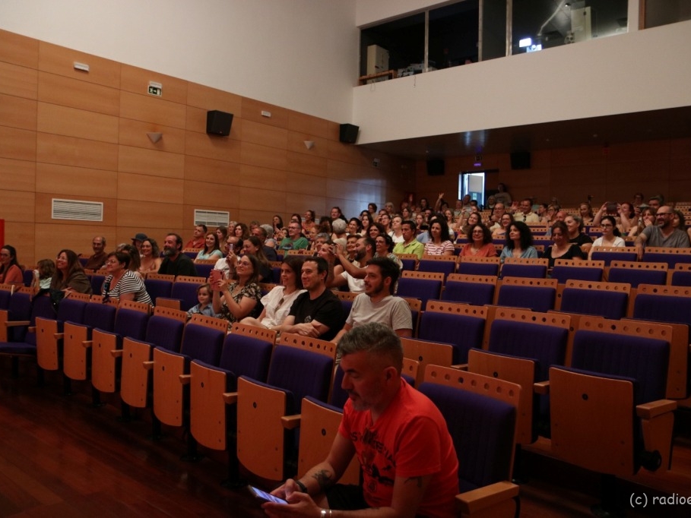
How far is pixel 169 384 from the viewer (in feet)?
8.04

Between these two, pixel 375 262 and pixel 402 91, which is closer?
pixel 375 262

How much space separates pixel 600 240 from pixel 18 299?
470cm

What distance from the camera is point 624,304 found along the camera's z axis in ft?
8.95

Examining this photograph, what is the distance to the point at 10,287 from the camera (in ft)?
14.1

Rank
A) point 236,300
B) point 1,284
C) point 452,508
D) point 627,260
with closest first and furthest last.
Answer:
point 452,508 < point 236,300 < point 627,260 < point 1,284

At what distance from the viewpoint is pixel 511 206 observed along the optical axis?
899 cm

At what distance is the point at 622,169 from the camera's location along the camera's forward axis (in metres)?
9.00

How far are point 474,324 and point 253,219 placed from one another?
633 cm

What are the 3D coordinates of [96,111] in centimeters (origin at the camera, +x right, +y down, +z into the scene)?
(-305, -181, 650)

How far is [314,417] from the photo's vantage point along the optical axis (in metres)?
1.75

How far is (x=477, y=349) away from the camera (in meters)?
2.31

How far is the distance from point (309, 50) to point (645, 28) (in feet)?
16.4

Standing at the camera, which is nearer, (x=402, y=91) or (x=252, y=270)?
(x=252, y=270)

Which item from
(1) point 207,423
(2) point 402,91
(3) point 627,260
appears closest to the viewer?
(1) point 207,423

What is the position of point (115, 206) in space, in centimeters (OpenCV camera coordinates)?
(-291, -67, 671)

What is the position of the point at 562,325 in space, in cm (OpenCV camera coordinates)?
(95, 29, 232)

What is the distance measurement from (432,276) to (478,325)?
125 centimetres

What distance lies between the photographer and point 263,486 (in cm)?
216

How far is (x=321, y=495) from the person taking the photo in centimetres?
136

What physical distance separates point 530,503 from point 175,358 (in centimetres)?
158

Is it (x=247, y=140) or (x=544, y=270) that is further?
(x=247, y=140)

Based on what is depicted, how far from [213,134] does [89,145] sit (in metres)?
1.84
